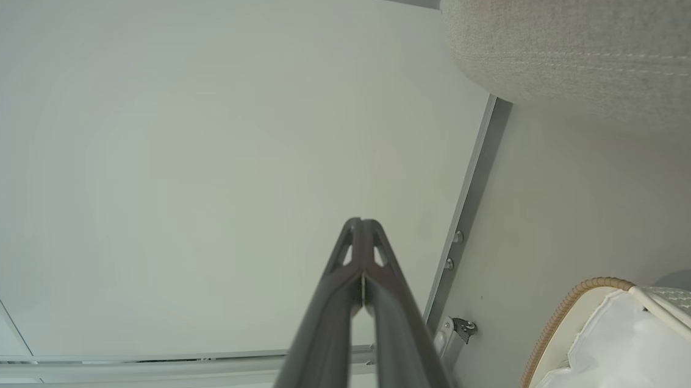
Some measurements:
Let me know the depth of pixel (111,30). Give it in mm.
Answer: About 517mm.
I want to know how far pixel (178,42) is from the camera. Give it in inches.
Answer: 21.4in from the camera.
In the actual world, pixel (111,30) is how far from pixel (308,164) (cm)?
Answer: About 42.1cm apart.
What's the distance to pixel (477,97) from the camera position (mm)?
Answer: Close to 646mm.
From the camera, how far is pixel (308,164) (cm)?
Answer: I'd estimate 67.2cm.
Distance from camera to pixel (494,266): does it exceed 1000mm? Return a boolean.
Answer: false
